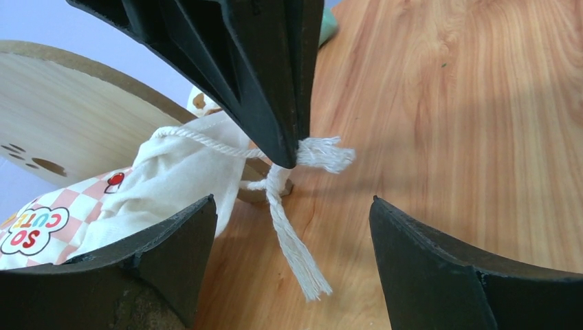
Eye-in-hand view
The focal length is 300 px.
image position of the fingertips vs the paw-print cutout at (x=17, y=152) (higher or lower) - Lower
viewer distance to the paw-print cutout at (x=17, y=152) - 0.368 m
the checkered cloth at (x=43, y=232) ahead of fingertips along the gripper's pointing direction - 0.006 m
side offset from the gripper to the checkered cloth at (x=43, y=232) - Left: 0.163 m
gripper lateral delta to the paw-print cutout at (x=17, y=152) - Left: 0.349 m
